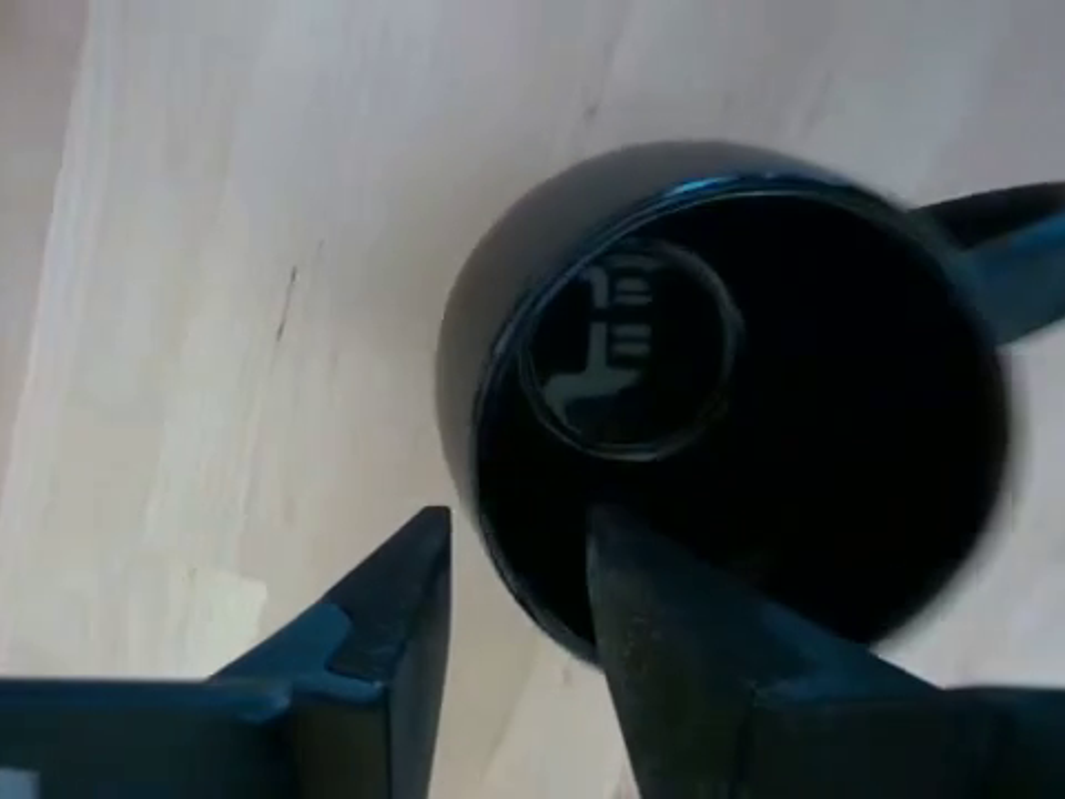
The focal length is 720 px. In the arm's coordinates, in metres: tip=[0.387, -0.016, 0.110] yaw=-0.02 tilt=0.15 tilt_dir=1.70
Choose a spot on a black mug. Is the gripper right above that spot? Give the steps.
Black mug: at (735, 400)
Spot straight below the gripper: (493, 395)
Gap right in the picture ≈ 0.056 m
Gap up in the picture ≈ 0.008 m
Picture right, in the arm's axes = (cos(yaw), sin(yaw)) = (cos(-0.02), sin(-0.02)) = (1.000, -0.020)
Picture up, in the arm's axes = (-sin(yaw), cos(yaw)) = (0.020, 1.000)
Move = gap right · picture right + gap up · picture up = 0.056 · (1.000, -0.020) + 0.008 · (0.020, 1.000) = (0.056, 0.007) m
New position = tip + move = (0.387, -0.016) + (0.056, 0.007) = (0.443, -0.009) m
Distance to move = √(0.056² + 0.007²) = 0.056 m
Lined up (within 0.02 m)? 0.056 ≥ 0.02, so no
